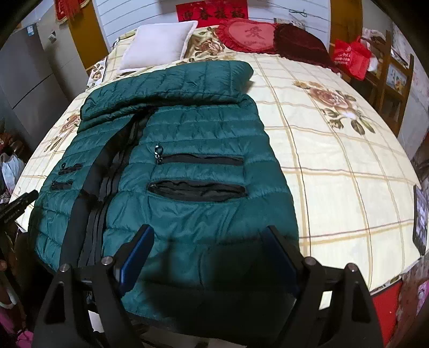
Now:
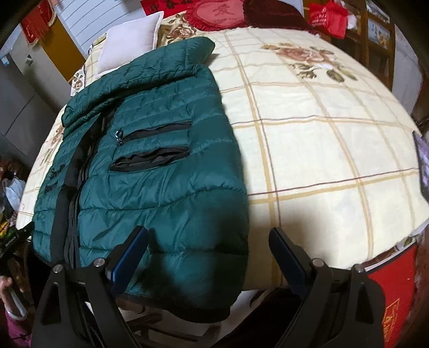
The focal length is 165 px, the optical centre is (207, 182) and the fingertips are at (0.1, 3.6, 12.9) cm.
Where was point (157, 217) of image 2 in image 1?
[216, 255]
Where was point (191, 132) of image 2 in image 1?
[248, 172]
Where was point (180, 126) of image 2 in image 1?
[231, 161]
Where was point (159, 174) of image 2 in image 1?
[218, 212]
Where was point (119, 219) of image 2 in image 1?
[166, 250]
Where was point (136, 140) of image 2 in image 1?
[183, 164]
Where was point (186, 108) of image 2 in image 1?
[237, 142]
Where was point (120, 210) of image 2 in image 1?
[166, 240]
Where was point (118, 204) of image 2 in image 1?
[164, 234]
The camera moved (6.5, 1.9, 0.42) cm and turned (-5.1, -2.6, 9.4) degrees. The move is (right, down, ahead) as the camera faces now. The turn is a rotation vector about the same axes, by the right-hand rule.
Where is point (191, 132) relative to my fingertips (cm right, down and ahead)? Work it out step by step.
Same point in image 1: (248, 172)
Lens distortion: small
Corrected for the turn = (248, 172) rotated by (5.1, 2.6, -9.4) degrees = (253, 150)
Disparity in x = 253 - 191 = 62 px
Pixels from centre = 253 - 207 = 46 px
Depth = (focal length * move right - pixels from centre * move ahead) / disparity = (165 * 6.5 - 46 * 0.42) / 62 = (1072.5 - 19.32) / 62 = 1053.18 / 62 = 17.0 cm
Right of the camera ~ -1.6 cm
Down from the camera ~ -5.4 cm
From the fingertips = (right, down, depth) - fingertips = (-1.6, -5.4, 17.0) - (0.1, 3.6, 12.9) = (-1.7, -9.0, 4.1) cm
Between the fingers? no
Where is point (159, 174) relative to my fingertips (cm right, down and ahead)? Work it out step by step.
Same point in image 1: (218, 212)
Lens distortion: small
Corrected for the turn = (218, 212) rotated by (5.1, 2.6, -9.4) degrees = (229, 194)
Disparity in x = 229 - 159 = 70 px
Pixels from centre = 229 - 207 = 22 px
Depth = (focal length * move right - pixels from centre * move ahead) / disparity = (165 * 6.5 - 22 * 0.42) / 70 = (1072.5 - 9.24) / 70 = 1063.26 / 70 = 15.2 cm
Right of the camera = (x - centre x) * depth / focal length = (159 - 207) * 15.2 / 165 = -4.4 cm
Down from the camera = (y - centre y) * depth / focal length = (174 - 182) * 15.2 / 165 = -0.7 cm
From the fingertips = (right, down, depth) - fingertips = (-4.4, -0.7, 15.2) - (0.1, 3.6, 12.9) = (-4.5, -4.3, 2.3) cm
Between the fingers? no
